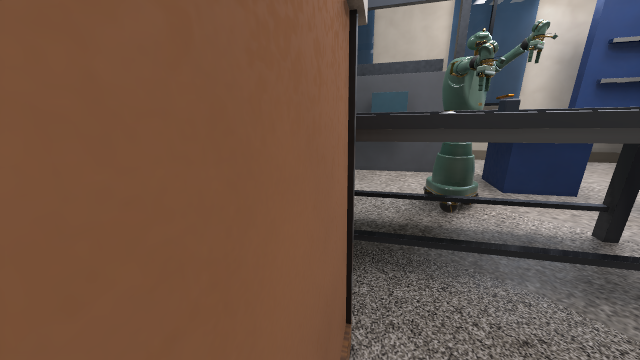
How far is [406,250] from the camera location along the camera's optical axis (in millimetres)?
1636

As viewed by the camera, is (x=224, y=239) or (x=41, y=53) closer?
(x=41, y=53)

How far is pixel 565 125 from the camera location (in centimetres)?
84.9

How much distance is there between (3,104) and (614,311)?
76.86 inches

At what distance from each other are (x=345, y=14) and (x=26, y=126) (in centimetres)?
64.6

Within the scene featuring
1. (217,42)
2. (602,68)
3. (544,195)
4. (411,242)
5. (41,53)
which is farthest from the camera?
(602,68)

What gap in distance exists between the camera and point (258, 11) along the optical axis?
0.17 meters

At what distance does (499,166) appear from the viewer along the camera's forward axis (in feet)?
9.09

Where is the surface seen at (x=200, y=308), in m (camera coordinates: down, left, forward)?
(0.072, 0.067, 0.129)

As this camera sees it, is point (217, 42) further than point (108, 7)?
Yes

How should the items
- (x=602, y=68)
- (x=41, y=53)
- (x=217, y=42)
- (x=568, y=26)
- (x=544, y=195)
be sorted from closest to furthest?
(x=41, y=53) → (x=217, y=42) → (x=544, y=195) → (x=602, y=68) → (x=568, y=26)

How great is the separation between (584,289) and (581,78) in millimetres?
3789

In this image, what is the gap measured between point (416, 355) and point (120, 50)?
48.64 inches

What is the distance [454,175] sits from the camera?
2.12 meters

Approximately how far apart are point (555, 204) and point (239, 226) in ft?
7.84

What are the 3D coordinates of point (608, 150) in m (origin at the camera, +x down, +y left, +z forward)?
(-0.506, -4.945, 3.951)

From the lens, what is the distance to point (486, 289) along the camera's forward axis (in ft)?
4.16

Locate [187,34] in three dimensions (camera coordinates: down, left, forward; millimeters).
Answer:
(-70, 64, 111)

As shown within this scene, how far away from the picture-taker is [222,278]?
146 millimetres

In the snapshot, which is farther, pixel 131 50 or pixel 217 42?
pixel 217 42

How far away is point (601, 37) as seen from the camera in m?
3.16

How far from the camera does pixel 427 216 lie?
2143mm

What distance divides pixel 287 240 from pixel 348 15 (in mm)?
622
